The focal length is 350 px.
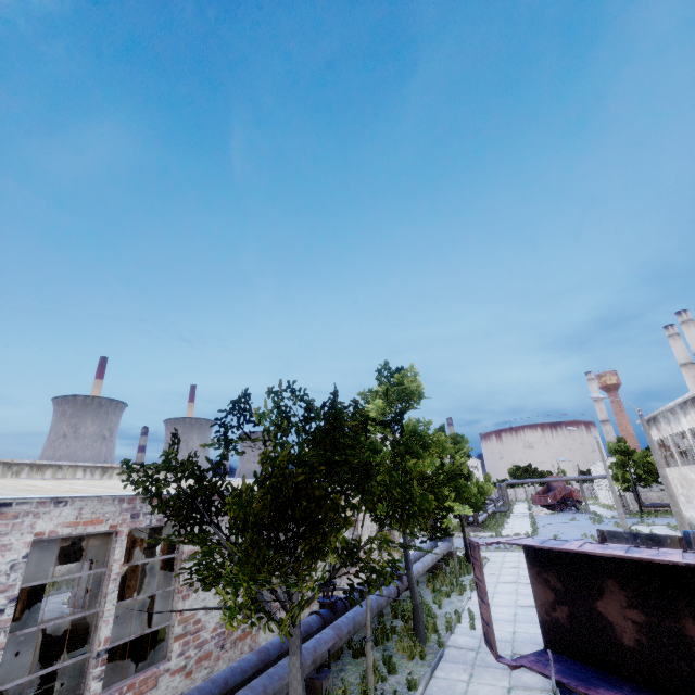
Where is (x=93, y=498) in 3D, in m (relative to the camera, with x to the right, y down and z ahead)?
(-5.79, 3.46, 7.94)

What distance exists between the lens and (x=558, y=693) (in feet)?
27.1

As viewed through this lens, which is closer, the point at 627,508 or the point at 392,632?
the point at 392,632

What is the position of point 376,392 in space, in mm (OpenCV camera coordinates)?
(1228, 1923, 14828)

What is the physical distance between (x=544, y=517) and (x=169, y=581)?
174 feet

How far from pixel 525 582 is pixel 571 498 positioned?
54745mm

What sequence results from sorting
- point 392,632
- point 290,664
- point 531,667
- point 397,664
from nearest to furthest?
point 290,664, point 531,667, point 397,664, point 392,632

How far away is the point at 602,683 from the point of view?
8.56m

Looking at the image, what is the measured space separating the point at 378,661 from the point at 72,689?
7891mm

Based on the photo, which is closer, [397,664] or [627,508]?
[397,664]

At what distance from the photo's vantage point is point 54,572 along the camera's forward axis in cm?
2456

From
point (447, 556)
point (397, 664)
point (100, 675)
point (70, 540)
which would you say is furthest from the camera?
point (447, 556)

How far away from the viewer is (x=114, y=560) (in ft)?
26.4

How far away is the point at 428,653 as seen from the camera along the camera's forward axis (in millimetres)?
10977

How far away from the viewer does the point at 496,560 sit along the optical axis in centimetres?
2386

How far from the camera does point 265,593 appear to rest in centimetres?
1298

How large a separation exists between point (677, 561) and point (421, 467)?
633 cm

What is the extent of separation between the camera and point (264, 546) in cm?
475

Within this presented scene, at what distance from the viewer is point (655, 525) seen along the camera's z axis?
36750mm

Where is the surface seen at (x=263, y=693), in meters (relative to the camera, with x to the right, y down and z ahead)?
(-1.69, 6.96, 6.99)

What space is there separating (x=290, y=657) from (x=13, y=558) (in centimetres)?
549

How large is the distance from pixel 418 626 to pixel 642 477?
50554 mm

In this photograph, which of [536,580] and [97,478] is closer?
[536,580]
